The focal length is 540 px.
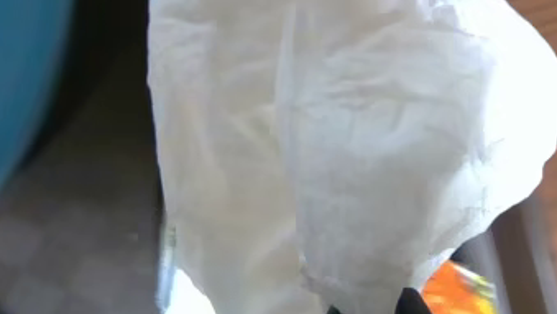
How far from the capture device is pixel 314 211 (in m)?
0.09

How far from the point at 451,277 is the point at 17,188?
0.418 feet

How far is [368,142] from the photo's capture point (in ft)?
0.29

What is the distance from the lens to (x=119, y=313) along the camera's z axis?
0.555 feet

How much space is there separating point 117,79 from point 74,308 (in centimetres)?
6.7

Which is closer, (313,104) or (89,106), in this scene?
(313,104)

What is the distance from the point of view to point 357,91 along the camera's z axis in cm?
9.0

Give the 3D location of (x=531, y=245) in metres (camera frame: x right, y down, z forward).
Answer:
(0.083, 0.030, 0.165)

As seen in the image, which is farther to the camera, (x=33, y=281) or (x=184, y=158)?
(x=33, y=281)

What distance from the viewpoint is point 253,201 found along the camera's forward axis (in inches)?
3.99

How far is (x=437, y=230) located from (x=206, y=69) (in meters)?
0.05

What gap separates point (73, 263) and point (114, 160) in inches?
1.24

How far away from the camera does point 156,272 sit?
0.17 m

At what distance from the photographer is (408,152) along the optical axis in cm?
8.9

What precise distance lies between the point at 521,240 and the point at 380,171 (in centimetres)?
10.3

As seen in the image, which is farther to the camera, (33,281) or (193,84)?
(33,281)

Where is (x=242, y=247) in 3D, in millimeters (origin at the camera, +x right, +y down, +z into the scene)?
(-6, 17, 103)

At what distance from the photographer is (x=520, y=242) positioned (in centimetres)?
16.8

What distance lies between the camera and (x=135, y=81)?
166mm

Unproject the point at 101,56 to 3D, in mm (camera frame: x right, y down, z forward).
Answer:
(-50, -29, 165)

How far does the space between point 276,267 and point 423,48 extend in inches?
1.87
